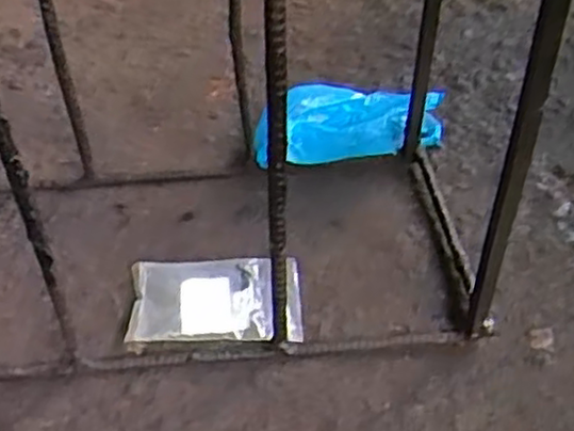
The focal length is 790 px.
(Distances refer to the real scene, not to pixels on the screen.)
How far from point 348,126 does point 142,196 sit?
0.23 m

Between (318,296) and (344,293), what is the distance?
0.02 meters

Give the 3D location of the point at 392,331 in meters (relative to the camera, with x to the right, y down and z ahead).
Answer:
(0.093, 0.102, 0.701)

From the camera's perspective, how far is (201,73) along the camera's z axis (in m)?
1.01

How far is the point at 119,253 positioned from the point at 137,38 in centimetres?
40.5

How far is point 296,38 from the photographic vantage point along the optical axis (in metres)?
1.07

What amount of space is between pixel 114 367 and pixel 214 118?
1.169 feet

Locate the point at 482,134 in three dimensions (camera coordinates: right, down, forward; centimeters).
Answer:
(22.5, -9.2, 91.2)

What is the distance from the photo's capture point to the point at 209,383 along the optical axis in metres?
0.67

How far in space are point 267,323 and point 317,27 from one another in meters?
0.54

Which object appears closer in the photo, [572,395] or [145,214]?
[572,395]

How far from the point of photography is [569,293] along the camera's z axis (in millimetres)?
737

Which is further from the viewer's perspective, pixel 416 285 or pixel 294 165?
pixel 294 165

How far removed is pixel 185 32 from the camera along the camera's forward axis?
1.09 meters

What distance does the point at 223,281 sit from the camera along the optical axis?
2.420 ft

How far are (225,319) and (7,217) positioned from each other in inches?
10.76

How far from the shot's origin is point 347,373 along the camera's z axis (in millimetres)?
672

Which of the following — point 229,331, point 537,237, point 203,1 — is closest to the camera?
point 229,331

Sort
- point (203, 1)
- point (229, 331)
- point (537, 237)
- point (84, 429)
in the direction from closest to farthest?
point (84, 429), point (229, 331), point (537, 237), point (203, 1)

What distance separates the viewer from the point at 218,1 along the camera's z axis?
1.12 meters

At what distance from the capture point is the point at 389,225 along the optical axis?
2.615ft

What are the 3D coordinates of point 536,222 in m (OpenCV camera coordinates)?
(0.256, 0.007, 0.817)

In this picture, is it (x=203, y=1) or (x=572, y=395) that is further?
(x=203, y=1)
